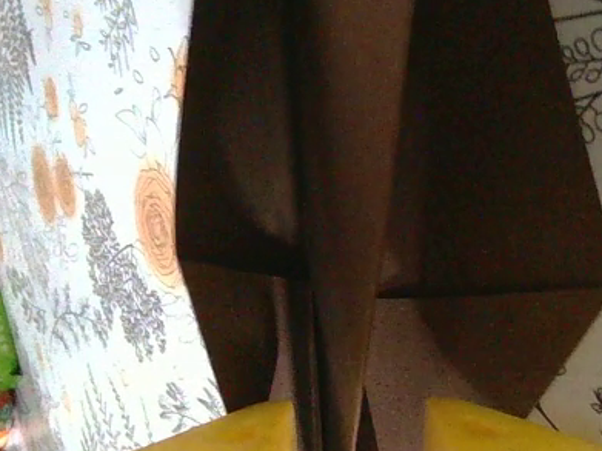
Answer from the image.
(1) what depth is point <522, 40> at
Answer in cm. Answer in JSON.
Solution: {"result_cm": 7.4}
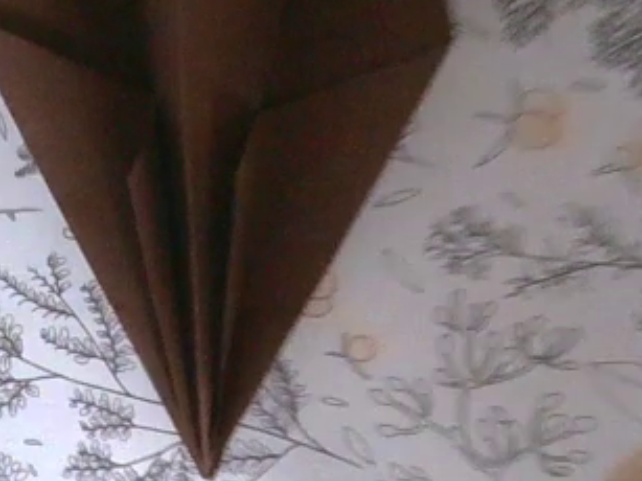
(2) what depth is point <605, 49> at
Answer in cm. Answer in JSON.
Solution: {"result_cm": 20.5}
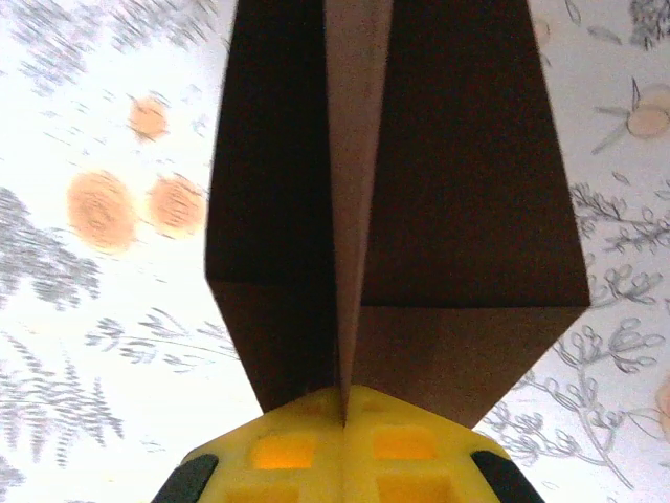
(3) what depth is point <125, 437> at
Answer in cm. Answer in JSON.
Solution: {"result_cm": 23.3}
